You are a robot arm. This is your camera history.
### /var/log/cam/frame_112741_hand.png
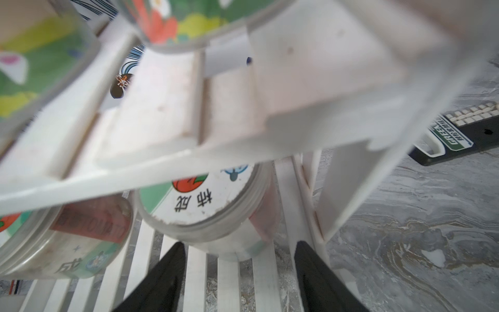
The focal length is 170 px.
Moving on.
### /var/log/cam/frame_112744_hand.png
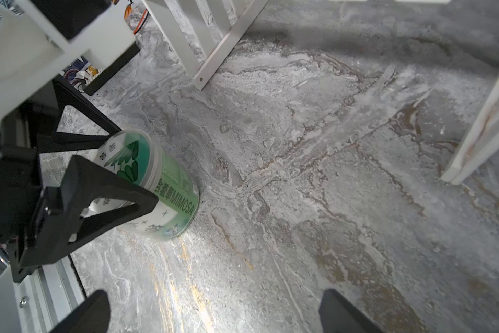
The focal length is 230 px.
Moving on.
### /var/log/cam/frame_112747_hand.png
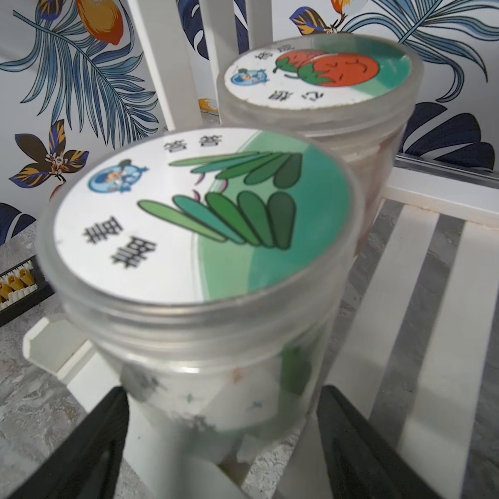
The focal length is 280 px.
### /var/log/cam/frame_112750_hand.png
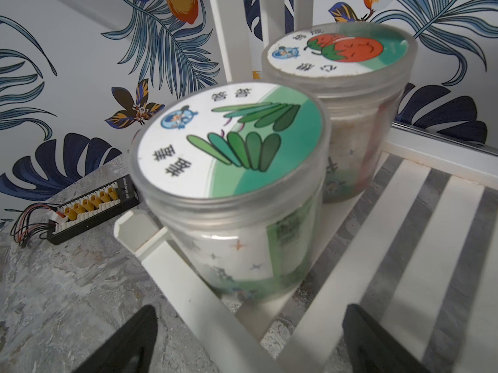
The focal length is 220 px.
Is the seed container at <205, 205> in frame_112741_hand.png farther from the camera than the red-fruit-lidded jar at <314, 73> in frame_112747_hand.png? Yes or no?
No.

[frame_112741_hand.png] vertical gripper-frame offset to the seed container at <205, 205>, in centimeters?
3.6 centimetres up.

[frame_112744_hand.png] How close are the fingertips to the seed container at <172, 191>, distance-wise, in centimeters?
13.6 centimetres.

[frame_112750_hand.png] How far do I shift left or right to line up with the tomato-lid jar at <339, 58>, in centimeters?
4.5 centimetres right.

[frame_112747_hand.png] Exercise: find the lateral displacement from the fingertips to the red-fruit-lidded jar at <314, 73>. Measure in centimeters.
3.6 centimetres right.

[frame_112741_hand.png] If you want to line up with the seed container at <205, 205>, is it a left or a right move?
Left.

